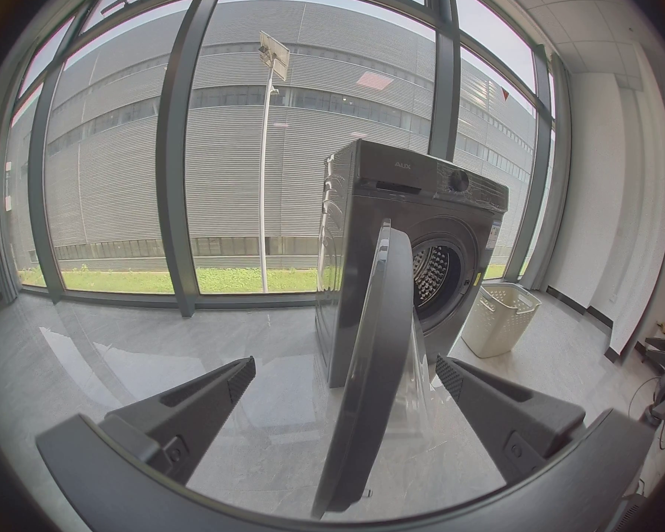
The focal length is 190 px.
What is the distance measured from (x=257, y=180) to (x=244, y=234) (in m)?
0.291

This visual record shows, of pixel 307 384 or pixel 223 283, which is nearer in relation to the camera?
pixel 307 384

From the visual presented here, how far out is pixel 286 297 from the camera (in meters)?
1.150

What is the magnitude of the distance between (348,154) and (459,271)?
0.511 metres

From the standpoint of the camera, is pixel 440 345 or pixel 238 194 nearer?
pixel 440 345

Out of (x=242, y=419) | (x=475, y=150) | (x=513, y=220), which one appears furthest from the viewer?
(x=513, y=220)

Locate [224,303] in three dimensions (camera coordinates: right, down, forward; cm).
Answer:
(-63.5, 22.1, 103.8)

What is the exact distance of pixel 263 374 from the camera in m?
0.712

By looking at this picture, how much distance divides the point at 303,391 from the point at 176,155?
46.74 inches

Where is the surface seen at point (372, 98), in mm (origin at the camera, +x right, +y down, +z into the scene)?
(208, -904, 821)

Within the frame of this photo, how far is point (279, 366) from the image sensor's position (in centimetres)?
75.9

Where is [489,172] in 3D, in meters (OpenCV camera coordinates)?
(1.177, -0.707, 1.096)

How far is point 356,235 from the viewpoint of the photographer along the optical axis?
43.1cm

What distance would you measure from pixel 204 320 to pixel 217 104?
3.714ft

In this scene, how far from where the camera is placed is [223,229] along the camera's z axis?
94.9 cm

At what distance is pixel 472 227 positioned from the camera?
1.639ft

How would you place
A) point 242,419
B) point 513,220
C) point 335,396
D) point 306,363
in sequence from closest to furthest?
point 242,419, point 335,396, point 306,363, point 513,220

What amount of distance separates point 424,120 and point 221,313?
1.674 metres

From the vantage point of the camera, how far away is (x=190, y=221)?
888 mm

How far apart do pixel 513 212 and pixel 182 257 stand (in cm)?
260.5

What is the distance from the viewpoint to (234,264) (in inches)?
40.86

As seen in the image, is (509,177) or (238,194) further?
(509,177)

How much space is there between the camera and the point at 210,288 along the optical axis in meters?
1.058
